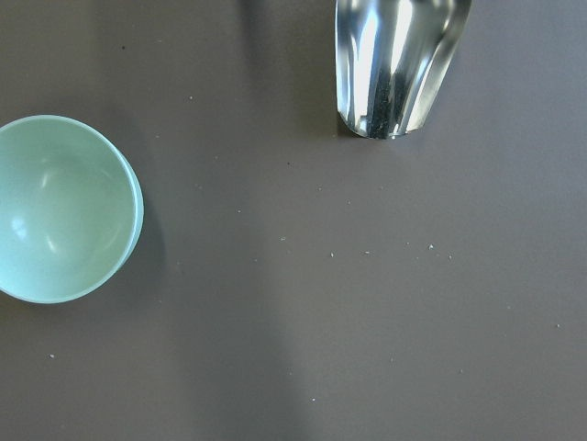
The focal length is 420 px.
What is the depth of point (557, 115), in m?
0.34
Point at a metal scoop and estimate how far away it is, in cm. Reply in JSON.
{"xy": [400, 61], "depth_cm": 32.3}
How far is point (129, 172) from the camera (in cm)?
32.0
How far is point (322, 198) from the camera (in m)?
0.35
